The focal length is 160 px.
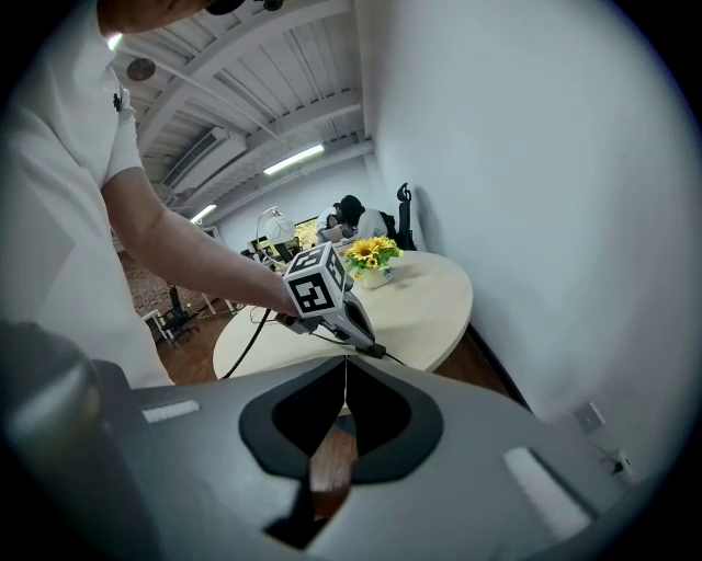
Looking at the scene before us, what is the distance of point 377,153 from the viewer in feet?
8.829

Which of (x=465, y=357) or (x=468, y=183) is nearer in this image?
(x=468, y=183)

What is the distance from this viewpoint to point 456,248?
1.060 metres

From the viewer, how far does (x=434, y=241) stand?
4.769 ft

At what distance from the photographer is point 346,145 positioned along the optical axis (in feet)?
10.126

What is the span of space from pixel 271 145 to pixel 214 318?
353.7 cm

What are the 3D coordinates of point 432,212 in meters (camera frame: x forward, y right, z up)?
(1.300, 0.698, 0.558)

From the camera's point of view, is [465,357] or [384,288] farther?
[465,357]

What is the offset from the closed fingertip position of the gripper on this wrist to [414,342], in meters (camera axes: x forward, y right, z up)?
(0.185, 0.125, -0.073)

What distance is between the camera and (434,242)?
1.461 metres

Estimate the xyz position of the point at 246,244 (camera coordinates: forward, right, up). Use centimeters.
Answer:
(415.6, -297.0, 88.5)

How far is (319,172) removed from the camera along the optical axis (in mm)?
3500

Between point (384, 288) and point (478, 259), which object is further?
point (478, 259)

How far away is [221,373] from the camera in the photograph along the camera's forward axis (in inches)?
12.48

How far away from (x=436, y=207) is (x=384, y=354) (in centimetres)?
131.8

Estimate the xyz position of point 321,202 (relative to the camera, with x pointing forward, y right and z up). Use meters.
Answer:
(3.732, -0.719, 1.776)

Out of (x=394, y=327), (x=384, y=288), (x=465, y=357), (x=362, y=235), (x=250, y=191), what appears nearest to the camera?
(x=394, y=327)

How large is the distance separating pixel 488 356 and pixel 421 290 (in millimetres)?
899

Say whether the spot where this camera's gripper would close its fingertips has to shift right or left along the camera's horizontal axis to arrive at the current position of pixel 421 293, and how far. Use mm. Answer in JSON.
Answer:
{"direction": "right", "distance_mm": 198}

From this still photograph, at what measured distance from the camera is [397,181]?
6.829 ft

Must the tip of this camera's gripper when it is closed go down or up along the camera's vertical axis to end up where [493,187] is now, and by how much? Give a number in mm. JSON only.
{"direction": "up", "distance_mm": 424}

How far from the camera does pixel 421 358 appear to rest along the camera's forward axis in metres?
0.256

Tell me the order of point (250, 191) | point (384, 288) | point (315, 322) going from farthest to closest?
point (250, 191), point (384, 288), point (315, 322)

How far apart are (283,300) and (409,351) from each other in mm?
236

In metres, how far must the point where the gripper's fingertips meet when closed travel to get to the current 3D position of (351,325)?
0.164

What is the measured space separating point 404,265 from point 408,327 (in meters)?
0.363

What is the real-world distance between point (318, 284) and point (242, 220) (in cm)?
498.8
